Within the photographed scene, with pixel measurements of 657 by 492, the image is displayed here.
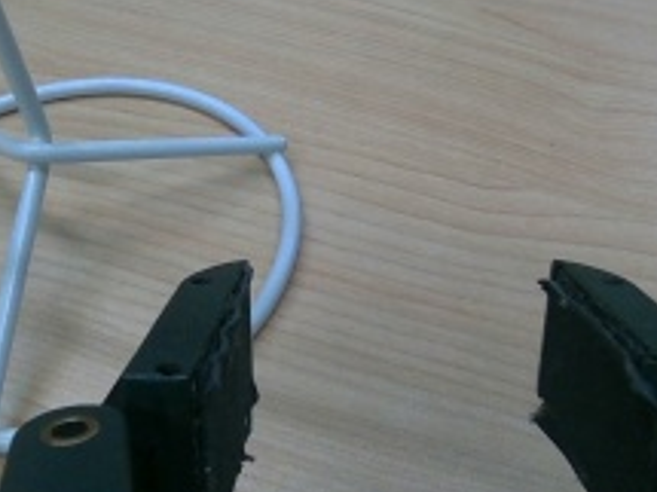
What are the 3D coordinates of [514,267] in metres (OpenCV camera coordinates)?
(0.051, 0.006, 0.180)

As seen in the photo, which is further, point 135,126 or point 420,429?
point 135,126

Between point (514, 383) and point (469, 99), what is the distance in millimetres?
108

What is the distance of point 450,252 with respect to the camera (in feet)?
0.604

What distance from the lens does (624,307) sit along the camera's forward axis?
0.281ft

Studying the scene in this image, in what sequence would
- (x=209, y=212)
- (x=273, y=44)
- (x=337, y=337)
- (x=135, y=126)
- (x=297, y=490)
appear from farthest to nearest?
(x=273, y=44) > (x=135, y=126) > (x=209, y=212) > (x=337, y=337) > (x=297, y=490)

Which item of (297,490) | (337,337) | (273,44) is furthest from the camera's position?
(273,44)

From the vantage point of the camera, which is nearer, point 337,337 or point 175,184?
point 337,337

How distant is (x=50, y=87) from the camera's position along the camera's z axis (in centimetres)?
22.8

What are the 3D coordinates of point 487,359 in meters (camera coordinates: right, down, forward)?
(0.039, 0.028, 0.162)

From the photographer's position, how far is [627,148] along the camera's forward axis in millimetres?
209

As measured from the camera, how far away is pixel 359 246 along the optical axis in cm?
18.6

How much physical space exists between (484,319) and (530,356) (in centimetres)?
1.5

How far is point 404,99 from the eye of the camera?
0.227 meters

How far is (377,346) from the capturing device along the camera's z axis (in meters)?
0.165

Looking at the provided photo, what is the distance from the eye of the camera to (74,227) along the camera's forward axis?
193mm

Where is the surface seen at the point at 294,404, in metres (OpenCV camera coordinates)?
(-0.008, 0.038, 0.155)

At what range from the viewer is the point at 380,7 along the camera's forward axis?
0.264 m

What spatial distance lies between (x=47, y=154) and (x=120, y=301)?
0.042 metres

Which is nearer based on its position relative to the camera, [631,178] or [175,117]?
[631,178]

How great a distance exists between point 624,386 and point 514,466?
0.245ft

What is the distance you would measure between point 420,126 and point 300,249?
6.3 centimetres

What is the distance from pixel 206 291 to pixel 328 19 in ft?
0.628
